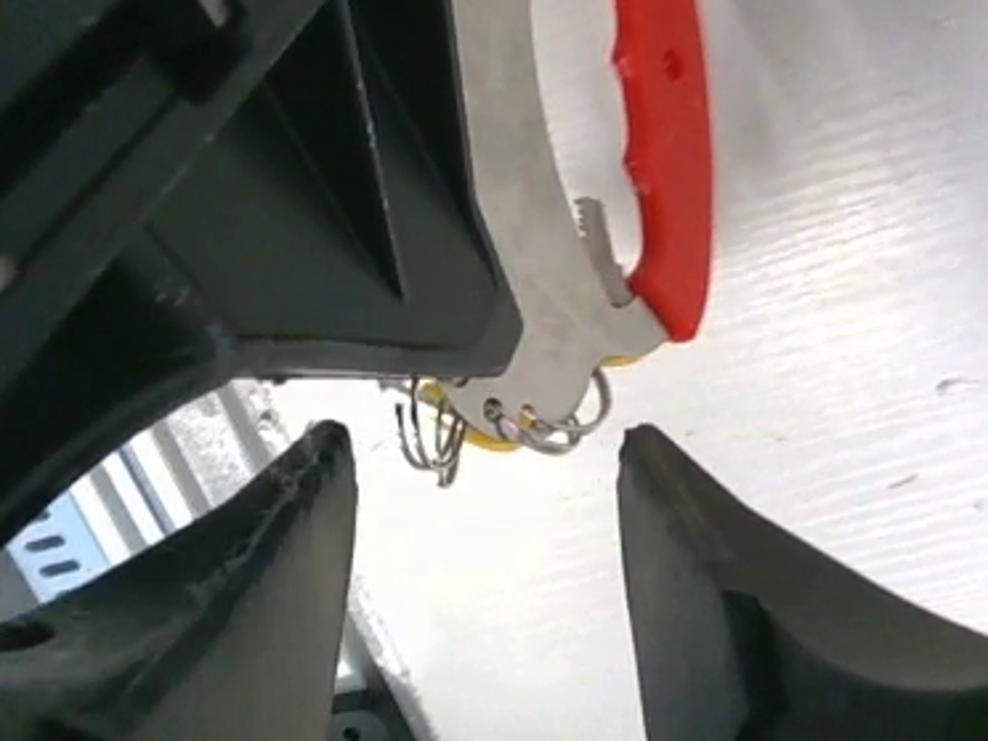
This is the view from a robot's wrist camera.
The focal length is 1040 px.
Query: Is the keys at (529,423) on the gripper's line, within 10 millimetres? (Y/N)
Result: N
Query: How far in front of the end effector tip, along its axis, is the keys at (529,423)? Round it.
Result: Around 2 centimetres to go.
